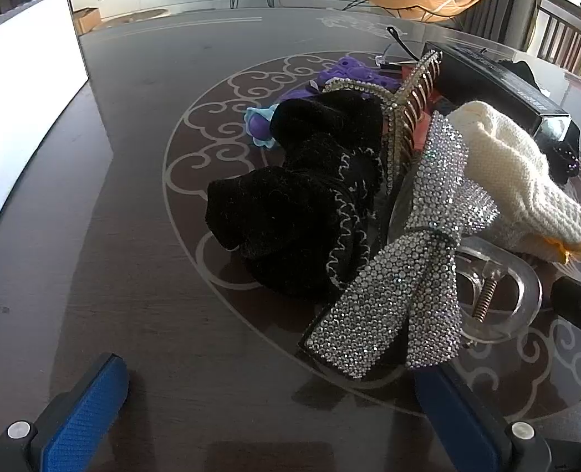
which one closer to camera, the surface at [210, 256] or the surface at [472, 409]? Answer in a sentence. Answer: Between the surface at [210, 256] and the surface at [472, 409], the one more in the foreground is the surface at [472, 409].
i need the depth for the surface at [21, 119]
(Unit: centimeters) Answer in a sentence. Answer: From the lens, the surface at [21, 119] is about 18 centimetres away.
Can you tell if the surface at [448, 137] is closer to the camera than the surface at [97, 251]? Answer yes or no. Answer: Yes.
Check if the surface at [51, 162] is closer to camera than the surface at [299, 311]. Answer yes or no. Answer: No.
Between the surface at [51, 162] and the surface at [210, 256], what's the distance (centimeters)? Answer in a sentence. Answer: distance from the surface at [51, 162] to the surface at [210, 256] is roughly 15 centimetres
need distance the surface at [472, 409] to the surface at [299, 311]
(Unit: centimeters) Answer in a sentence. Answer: The distance from the surface at [472, 409] to the surface at [299, 311] is 8 centimetres.
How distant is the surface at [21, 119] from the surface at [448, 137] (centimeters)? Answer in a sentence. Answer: The distance from the surface at [448, 137] to the surface at [21, 119] is 27 centimetres.
